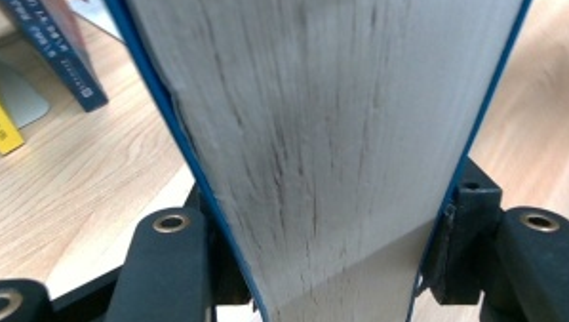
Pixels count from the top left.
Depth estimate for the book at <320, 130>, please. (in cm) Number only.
5.9
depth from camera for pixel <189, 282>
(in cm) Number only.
6.3
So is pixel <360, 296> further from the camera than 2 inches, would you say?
yes
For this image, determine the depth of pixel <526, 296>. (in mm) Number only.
62
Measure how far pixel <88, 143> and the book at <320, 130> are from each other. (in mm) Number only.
226
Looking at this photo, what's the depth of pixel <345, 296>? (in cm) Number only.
8.9
